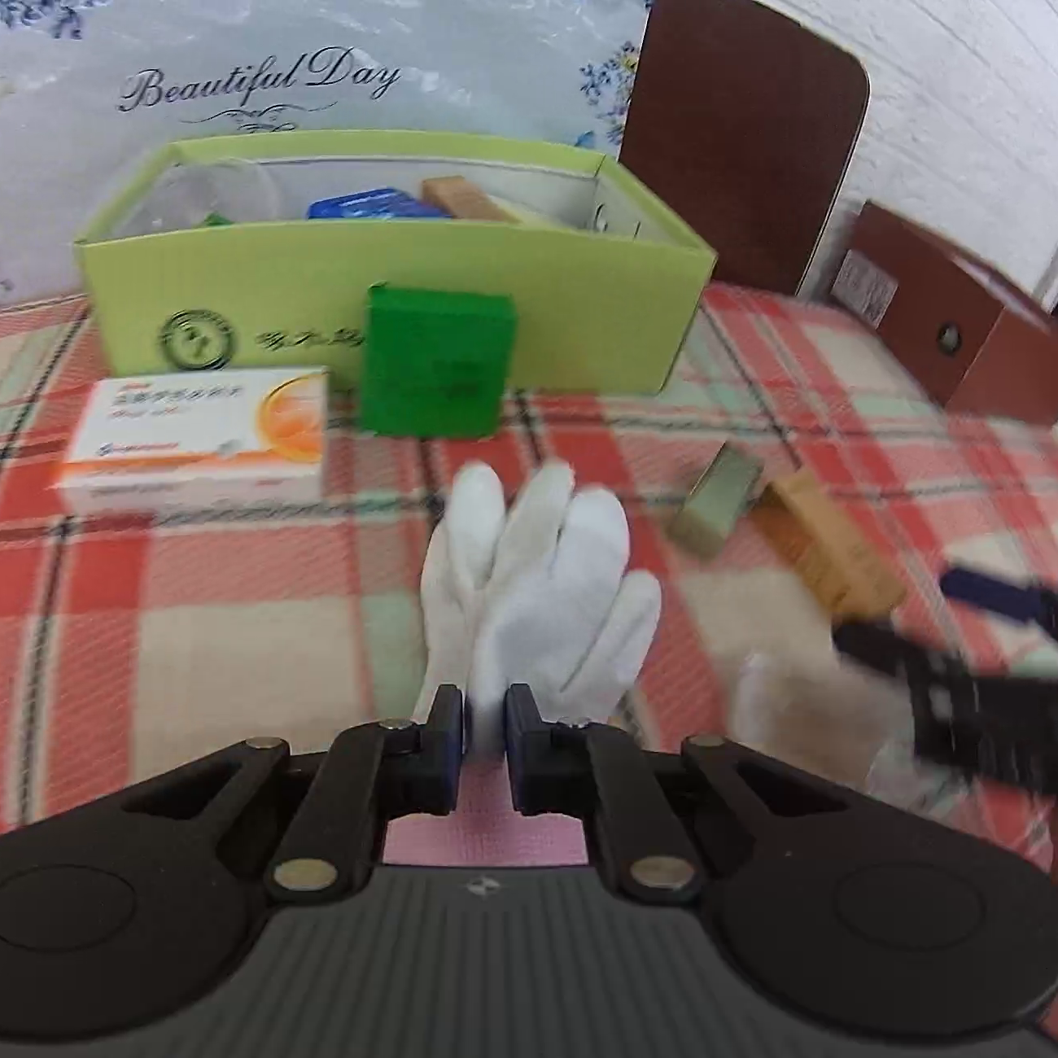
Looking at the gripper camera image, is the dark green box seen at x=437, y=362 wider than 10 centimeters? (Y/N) N
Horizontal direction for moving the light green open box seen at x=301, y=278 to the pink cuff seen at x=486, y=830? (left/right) Right
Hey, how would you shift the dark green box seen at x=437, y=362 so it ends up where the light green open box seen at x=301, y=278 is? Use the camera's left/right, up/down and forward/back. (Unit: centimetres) Left by 5.4 centimeters / up by 3.3 centimeters / back by 1.7 centimeters
